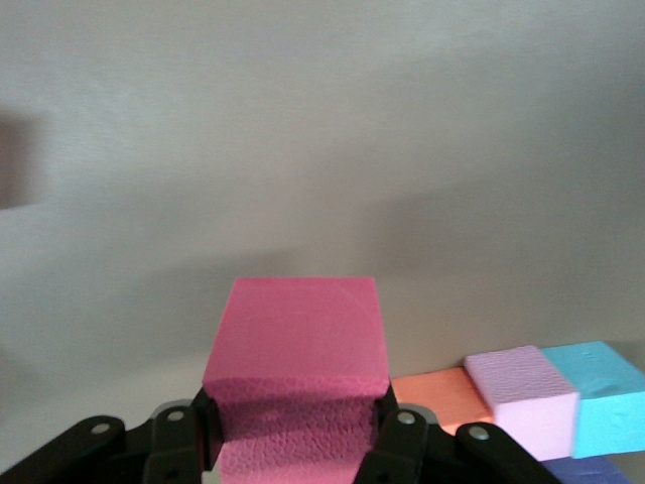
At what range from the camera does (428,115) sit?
260 millimetres

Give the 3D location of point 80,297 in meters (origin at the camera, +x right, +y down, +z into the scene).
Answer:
(-0.187, 0.039, 0.295)

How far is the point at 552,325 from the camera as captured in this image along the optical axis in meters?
0.325

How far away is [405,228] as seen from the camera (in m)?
0.288

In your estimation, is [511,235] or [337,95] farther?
[511,235]

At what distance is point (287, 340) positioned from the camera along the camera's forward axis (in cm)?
13.6

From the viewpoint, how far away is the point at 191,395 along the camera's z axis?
33.2cm

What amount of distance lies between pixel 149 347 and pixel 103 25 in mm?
229

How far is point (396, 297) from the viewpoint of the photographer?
30.8 centimetres

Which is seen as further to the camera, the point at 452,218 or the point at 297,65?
the point at 452,218

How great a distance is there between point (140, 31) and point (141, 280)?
16.9cm

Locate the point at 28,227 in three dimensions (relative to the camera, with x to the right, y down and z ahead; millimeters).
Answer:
(-211, -13, 274)

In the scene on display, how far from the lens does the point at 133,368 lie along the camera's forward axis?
32.0 centimetres

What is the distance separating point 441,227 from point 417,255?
1.09 inches

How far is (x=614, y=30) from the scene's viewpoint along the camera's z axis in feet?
0.811

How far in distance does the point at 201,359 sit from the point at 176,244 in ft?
0.331

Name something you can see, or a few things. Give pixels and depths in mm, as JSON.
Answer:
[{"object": "red block", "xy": [299, 364], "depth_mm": 126}]

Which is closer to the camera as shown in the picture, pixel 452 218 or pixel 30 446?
pixel 452 218
